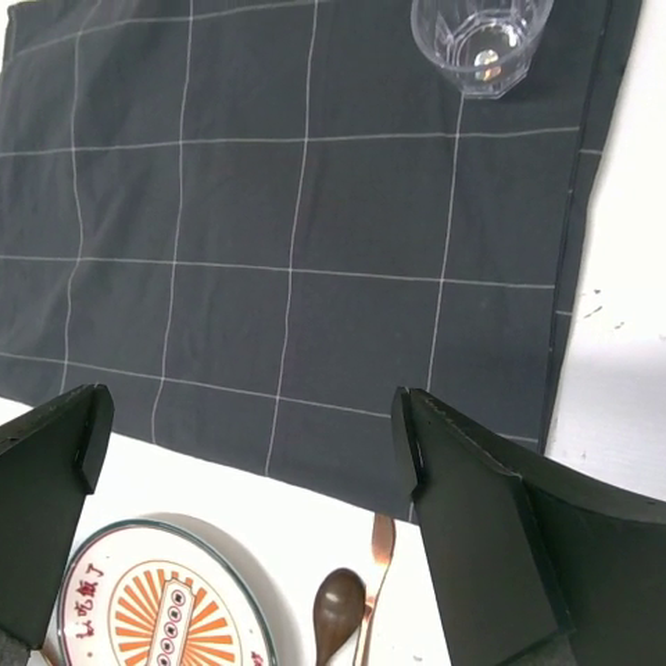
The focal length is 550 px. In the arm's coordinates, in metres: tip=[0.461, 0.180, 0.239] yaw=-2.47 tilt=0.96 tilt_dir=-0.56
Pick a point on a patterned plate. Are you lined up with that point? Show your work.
Patterned plate: pixel (151, 597)
Spot straight below the gripper: (407, 364)
Offset right in the picture: about -0.198 m
Offset up in the picture: about -0.190 m
Picture right, in the arm's axes = (cos(yaw), sin(yaw)) = (cos(-2.47), sin(-2.47)) = (-0.783, -0.622)
Picture up, in the arm's axes = (-sin(yaw), cos(yaw)) = (0.622, -0.783)
Move = offset right * picture right + offset up * picture up = -0.198 * (-0.783, -0.622) + (-0.190) * (0.622, -0.783) = (0.037, 0.272) m
Target = tip + move = (0.461, 0.180) + (0.037, 0.272) = (0.498, 0.452) m
Distance to move = sqrt(0.037^2 + 0.272^2) = 0.275 m
Lined up (within 0.02 m)? 0.275 >= 0.02, so no
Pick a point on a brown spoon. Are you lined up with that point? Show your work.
Brown spoon: pixel (339, 600)
Spot straight below the gripper: (407, 364)
Offset right in the picture: about -0.043 m
Offset up in the picture: about -0.157 m
Picture right, in the arm's axes = (cos(yaw), sin(yaw)) = (cos(-2.47), sin(-2.47)) = (-0.783, -0.622)
Picture up, in the arm's axes = (-sin(yaw), cos(yaw)) = (0.622, -0.783)
Move = offset right * picture right + offset up * picture up = -0.043 * (-0.783, -0.622) + (-0.157) * (0.622, -0.783) = (-0.064, 0.150) m
Target = tip + move = (0.461, 0.180) + (-0.064, 0.150) = (0.397, 0.330) m
Distance to move = sqrt((-0.064)^2 + 0.150^2) = 0.163 m
Lined up (within 0.02 m)? 0.163 >= 0.02, so no
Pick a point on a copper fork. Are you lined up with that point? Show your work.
Copper fork: pixel (383, 530)
Spot straight below the gripper: (407, 364)
Offset right in the picture: about -0.015 m
Offset up in the picture: about -0.109 m
Picture right, in the arm's axes = (cos(yaw), sin(yaw)) = (cos(-2.47), sin(-2.47)) = (-0.783, -0.622)
Picture up, in the arm's axes = (-sin(yaw), cos(yaw)) = (0.622, -0.783)
Move = offset right * picture right + offset up * picture up = -0.015 * (-0.783, -0.622) + (-0.109) * (0.622, -0.783) = (-0.056, 0.095) m
Target = tip + move = (0.461, 0.180) + (-0.056, 0.095) = (0.405, 0.275) m
Distance to move = sqrt((-0.056)^2 + 0.095^2) = 0.110 m
Lined up (within 0.02 m)? 0.110 >= 0.02, so no
